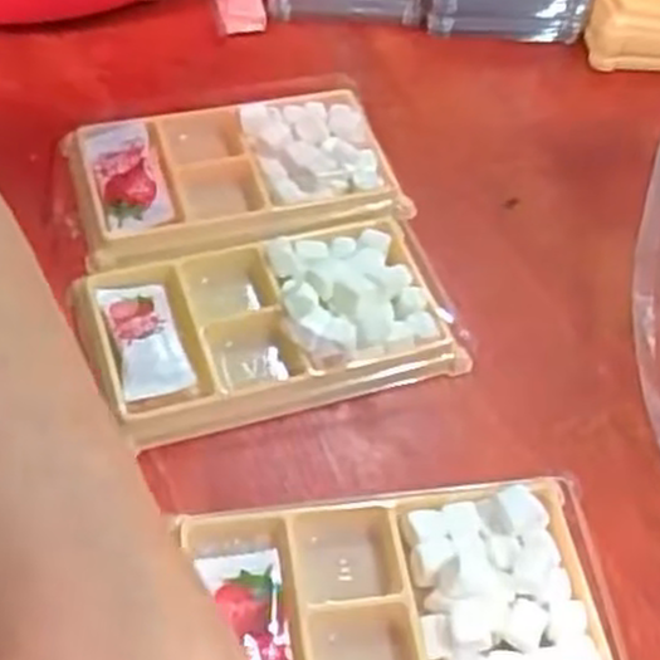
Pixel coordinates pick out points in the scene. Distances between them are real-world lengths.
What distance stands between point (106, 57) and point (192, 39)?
4.3 centimetres

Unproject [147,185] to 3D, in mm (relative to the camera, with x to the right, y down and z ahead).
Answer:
(-75, -60, 396)

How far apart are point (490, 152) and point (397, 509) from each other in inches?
7.57

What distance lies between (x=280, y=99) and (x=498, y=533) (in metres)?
0.22

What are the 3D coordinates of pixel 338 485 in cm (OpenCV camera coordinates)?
(0.3, 5.3, 33.2)

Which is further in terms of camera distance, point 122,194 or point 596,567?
point 122,194

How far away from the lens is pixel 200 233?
1.258 feet

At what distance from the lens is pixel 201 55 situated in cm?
46.5

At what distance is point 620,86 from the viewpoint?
0.48m

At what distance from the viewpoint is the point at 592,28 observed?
0.47 meters

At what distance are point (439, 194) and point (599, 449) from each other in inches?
5.26

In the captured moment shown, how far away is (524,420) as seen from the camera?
0.36 metres

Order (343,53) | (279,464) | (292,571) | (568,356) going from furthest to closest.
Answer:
1. (343,53)
2. (568,356)
3. (279,464)
4. (292,571)

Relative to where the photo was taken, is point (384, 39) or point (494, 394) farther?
point (384, 39)

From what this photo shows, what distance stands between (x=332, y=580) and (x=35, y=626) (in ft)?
0.49

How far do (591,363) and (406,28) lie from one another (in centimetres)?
20.7

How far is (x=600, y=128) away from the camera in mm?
465

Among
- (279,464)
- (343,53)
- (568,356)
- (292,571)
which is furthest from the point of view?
(343,53)

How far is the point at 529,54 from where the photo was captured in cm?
48.7

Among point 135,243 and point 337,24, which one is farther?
point 337,24

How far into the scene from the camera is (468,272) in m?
0.40

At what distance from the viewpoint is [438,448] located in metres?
0.35

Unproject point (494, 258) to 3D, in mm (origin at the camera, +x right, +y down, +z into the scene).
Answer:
(68, -30, 400)
